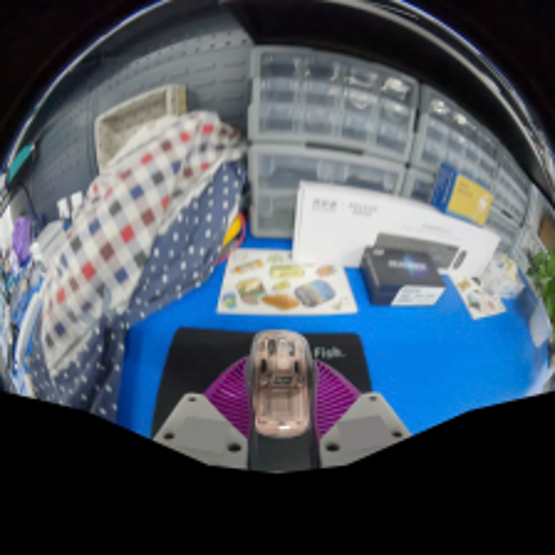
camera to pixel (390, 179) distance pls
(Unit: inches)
Somewhere near 13.0 inches.
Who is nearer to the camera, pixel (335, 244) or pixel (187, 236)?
Pixel (187, 236) is the nearer one.
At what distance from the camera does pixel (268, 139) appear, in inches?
Maybe 12.1 inches.
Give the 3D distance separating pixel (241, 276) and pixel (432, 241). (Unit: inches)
My estimate is 14.6 inches.
